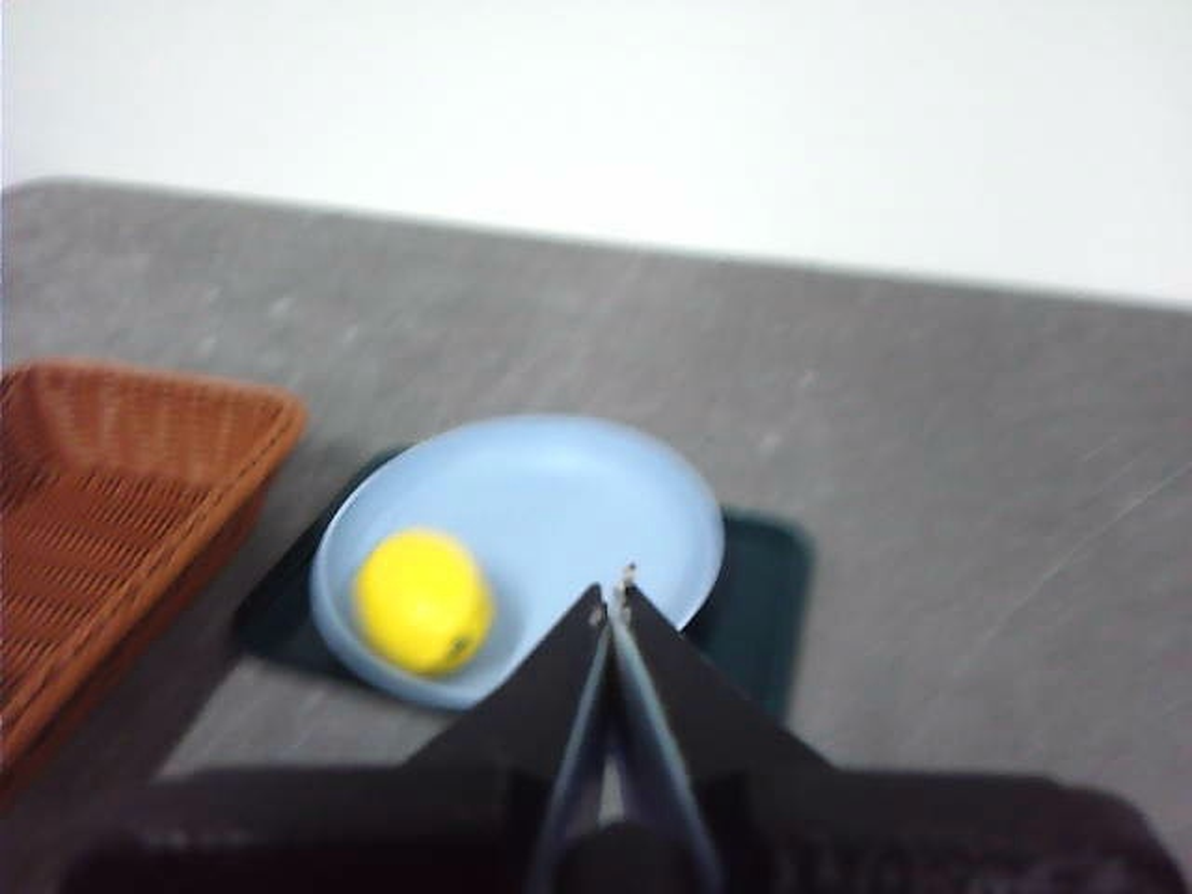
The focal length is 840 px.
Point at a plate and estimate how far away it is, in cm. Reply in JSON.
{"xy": [561, 503], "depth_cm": 46.8}
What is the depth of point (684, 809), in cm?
7.7
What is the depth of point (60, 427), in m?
0.49
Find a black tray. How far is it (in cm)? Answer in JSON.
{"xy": [755, 596], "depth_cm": 42.2}
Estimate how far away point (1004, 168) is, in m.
0.66
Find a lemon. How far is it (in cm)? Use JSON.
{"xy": [425, 600], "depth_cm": 35.4}
